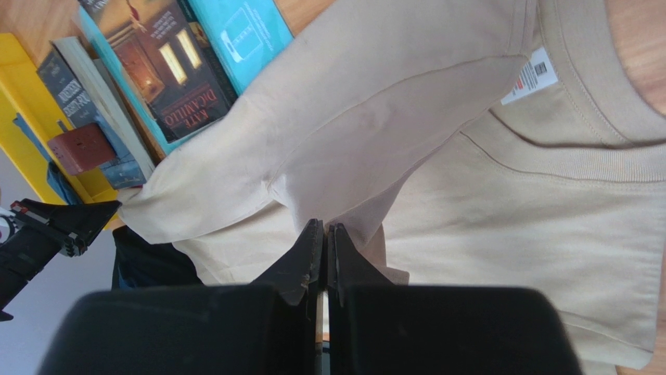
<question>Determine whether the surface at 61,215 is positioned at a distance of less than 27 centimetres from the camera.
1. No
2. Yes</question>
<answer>1</answer>
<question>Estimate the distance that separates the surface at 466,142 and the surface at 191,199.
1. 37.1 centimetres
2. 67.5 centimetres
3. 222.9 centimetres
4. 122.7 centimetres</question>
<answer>1</answer>
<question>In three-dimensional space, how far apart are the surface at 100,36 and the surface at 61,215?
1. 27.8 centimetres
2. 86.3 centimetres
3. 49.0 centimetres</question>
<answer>1</answer>
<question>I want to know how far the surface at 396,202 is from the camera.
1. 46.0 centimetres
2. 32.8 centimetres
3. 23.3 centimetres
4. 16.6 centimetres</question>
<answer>2</answer>
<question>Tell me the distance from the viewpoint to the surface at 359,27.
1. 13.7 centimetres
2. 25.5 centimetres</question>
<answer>2</answer>
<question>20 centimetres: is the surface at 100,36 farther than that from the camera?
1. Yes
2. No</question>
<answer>1</answer>
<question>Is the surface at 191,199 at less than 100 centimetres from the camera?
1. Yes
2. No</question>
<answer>1</answer>
